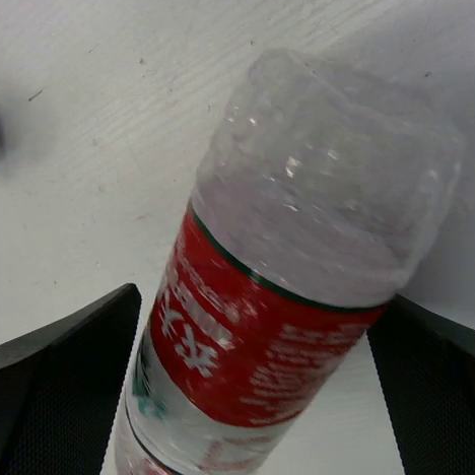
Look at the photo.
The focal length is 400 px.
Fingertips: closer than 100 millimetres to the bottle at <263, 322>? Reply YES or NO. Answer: YES
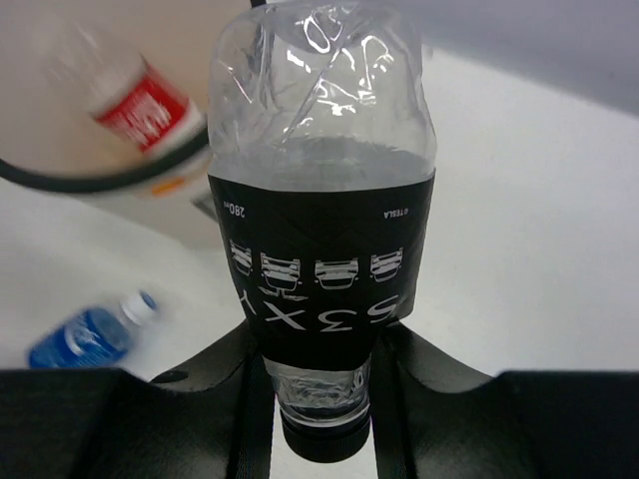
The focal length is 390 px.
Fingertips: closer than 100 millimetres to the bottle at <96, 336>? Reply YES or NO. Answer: NO
